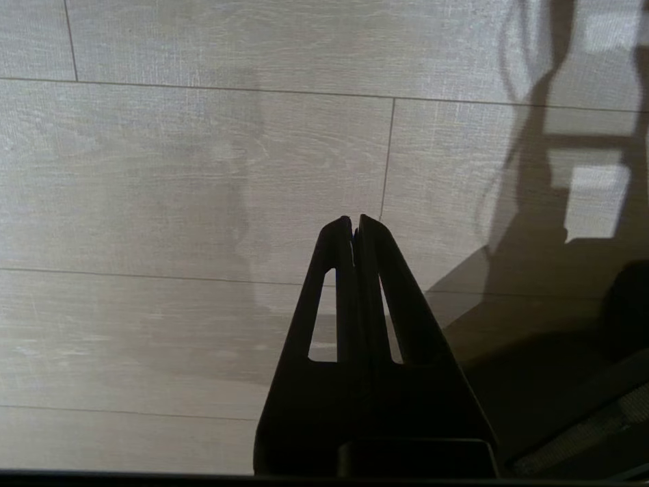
> the camera and the spot at pixel column 511, row 253 less than 10 in apart?
No.
> What's the as-the-crow-flies distance from the spot at pixel column 16, row 309 to the spot at pixel column 511, row 253?
Approximately 21.5 in.
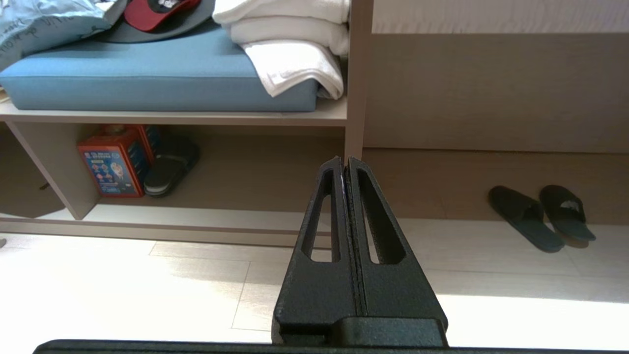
> the camera and the spot at pixel column 220, row 64 less than 13 in apart?
No.
> What's the as-the-crow-flies distance from the spot at pixel column 475, row 147 to the spot at pixel column 83, row 274?
Approximately 55.3 in.
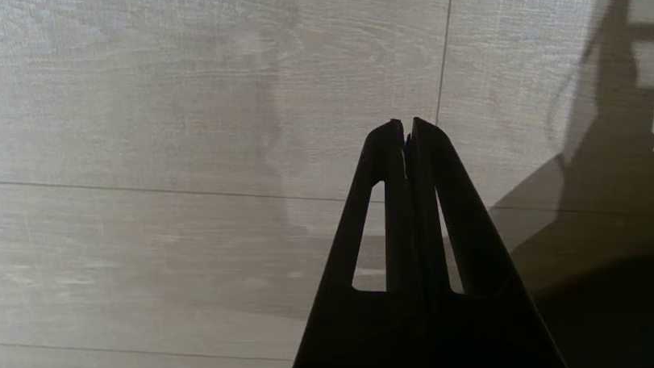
> the camera and the spot at pixel column 149, row 110 less than 34 in apart?
Yes.
> What's the as-the-crow-flies distance from the spot at pixel column 526, row 138 to the spot at pixel column 149, row 110?
Approximately 12.7 in.
